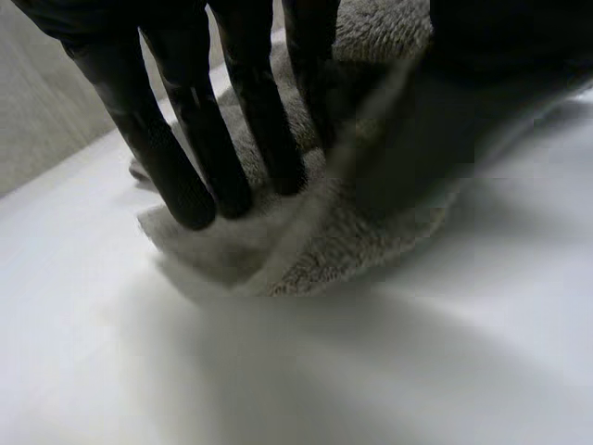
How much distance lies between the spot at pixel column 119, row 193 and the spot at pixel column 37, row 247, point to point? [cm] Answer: 10.2 centimeters or so.
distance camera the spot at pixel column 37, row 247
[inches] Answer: It's roughly 15.5 inches from the lens.
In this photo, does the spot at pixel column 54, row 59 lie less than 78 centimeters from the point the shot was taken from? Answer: Yes.
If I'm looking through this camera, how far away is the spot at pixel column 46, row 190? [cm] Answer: Estimated at 52.7 centimeters.
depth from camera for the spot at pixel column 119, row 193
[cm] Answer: Roughly 43.4 centimeters.
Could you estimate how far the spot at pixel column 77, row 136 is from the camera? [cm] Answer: Depth: 62.6 centimeters.
